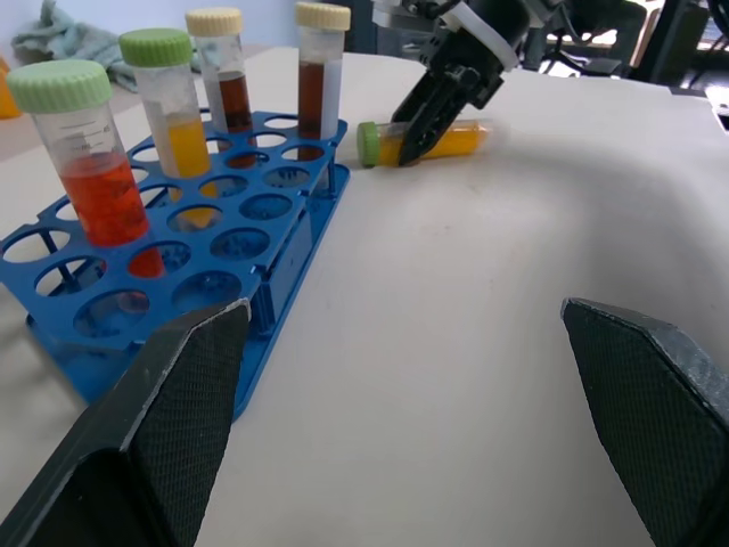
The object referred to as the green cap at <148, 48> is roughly 32 millimeters long.
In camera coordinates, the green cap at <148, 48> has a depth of 215 millimeters.
